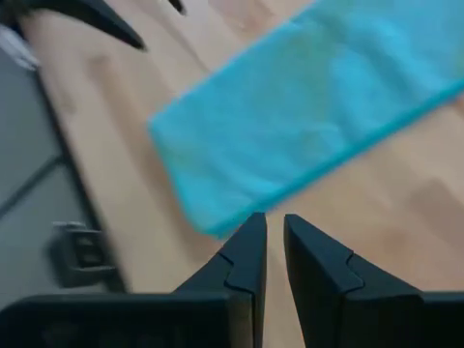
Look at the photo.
How much should the hand move in the plane at right angles to the fingers to point right at the light blue towel at (366, 61)? Answer in cm. Use a full sentence.
Answer: The sideways and vertical offset from the gripper's axis to the light blue towel at (366, 61) is 8.4 centimeters right and 5.2 centimeters up.
Is the light blue towel at (366, 61) still farther away than 40 centimeters along the line the tool tip is pointing?
Answer: No.
